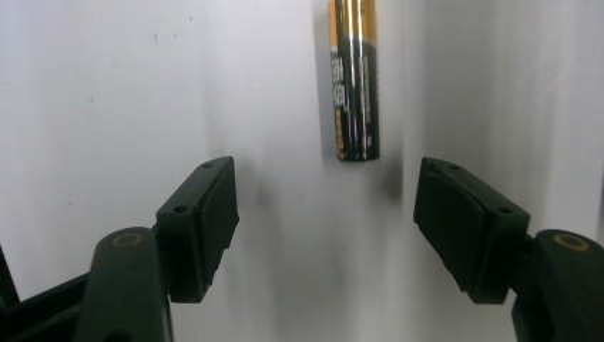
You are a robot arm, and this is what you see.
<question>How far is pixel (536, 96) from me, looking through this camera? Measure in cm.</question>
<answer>Roughly 11 centimeters.</answer>
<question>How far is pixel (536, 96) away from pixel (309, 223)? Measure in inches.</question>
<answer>Best guess: 4 inches.</answer>
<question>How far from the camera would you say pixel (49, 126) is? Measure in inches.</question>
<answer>That's 4 inches.</answer>
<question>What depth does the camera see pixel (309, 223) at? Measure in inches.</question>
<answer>Estimated at 4 inches.</answer>
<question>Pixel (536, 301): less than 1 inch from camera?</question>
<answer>no</answer>
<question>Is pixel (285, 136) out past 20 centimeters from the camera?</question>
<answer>no</answer>
